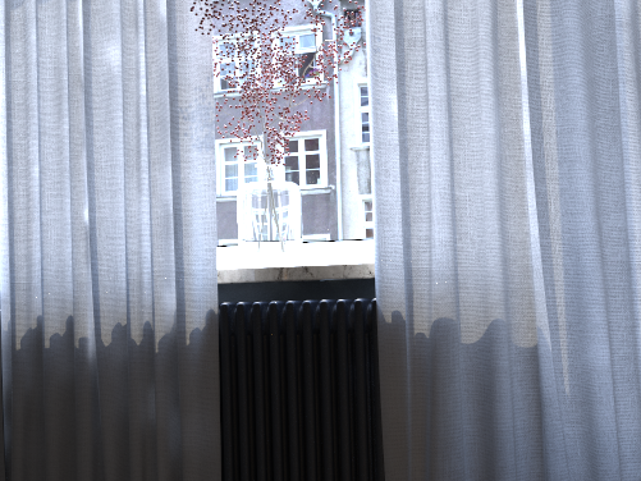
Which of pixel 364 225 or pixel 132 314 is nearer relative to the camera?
pixel 132 314

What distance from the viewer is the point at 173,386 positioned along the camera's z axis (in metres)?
2.99

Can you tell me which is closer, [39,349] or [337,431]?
[337,431]

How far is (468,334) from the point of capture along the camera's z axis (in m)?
2.69

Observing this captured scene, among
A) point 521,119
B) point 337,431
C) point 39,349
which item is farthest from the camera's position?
point 39,349

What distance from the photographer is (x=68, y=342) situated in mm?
3103

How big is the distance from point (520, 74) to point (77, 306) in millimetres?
1313

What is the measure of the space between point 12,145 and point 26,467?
35.0 inches

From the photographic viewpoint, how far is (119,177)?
3072 millimetres

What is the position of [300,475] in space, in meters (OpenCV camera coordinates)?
(-0.05, 0.60, 2.90)

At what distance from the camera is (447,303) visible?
2762mm

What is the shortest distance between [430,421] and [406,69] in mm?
857

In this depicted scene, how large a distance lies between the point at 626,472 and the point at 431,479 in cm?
47

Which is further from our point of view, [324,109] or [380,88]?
[324,109]

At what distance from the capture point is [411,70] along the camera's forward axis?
2.76 m

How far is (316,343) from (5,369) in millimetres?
906

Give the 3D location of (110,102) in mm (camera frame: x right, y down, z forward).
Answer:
(-569, -373, 3074)

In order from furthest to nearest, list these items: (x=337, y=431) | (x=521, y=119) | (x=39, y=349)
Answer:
1. (x=39, y=349)
2. (x=337, y=431)
3. (x=521, y=119)

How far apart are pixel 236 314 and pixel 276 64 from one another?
0.69 metres

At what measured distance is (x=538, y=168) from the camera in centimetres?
264

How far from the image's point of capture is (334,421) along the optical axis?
2904 millimetres

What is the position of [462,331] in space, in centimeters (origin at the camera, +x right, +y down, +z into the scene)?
(34, 22, 270)

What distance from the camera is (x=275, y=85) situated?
3.35 metres
